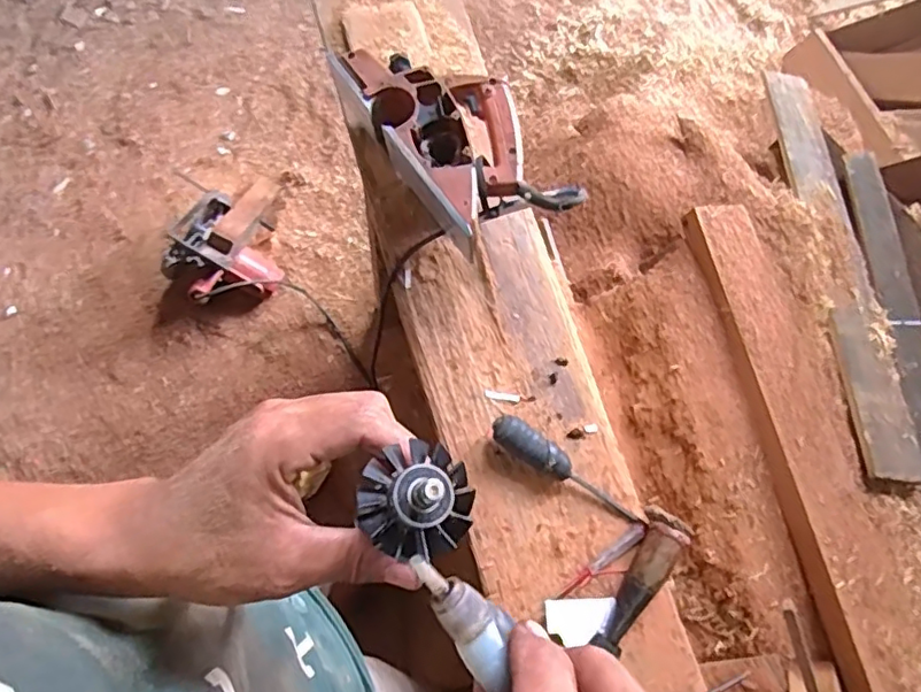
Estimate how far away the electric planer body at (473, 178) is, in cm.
75.6
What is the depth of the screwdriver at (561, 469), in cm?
71.8
